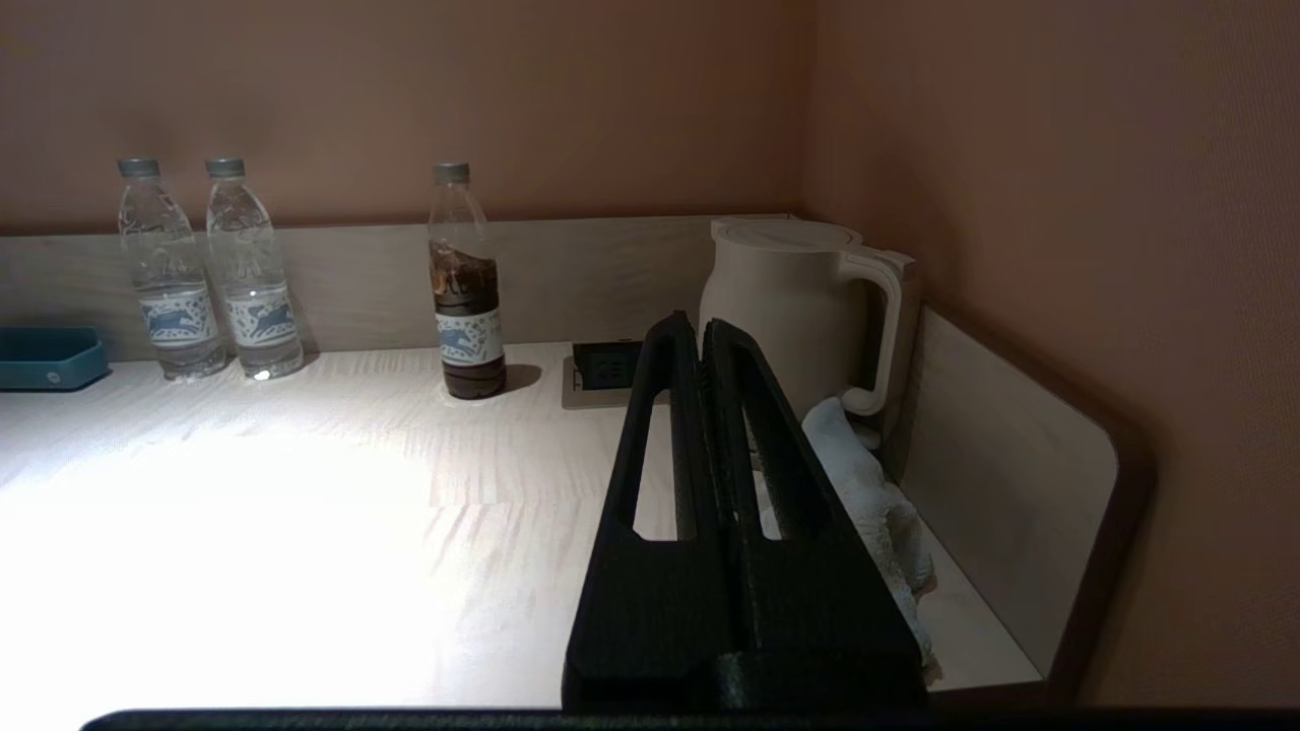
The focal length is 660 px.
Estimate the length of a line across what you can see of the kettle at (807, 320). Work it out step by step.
True size: about 17.3 cm
Opposite edges: (700, 305), (911, 335)
Size in pixels = sqrt((911 - 700)^2 + (335 - 305)^2) = 213 px
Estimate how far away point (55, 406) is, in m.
0.66
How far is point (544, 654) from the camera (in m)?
0.38
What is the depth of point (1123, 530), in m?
0.31
